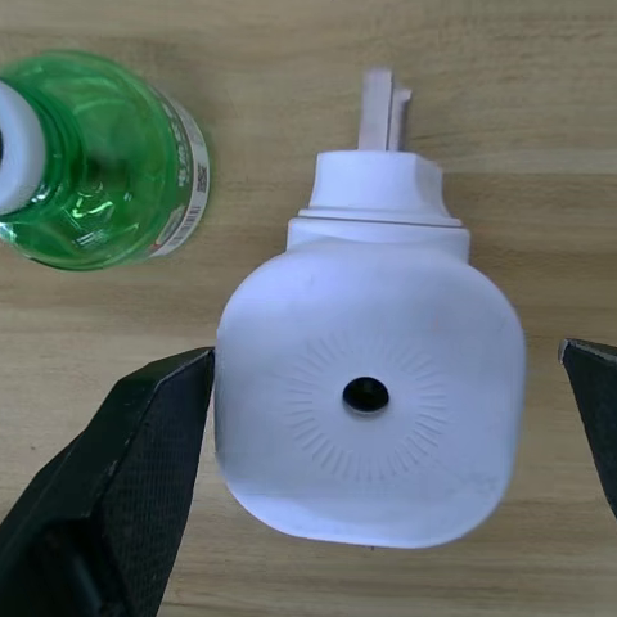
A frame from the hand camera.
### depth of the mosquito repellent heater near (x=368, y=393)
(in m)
Roughly 0.089 m.

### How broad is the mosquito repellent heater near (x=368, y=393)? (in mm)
Around 50 mm across.

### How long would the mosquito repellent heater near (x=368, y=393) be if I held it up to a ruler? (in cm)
Roughly 10.0 cm at its longest.

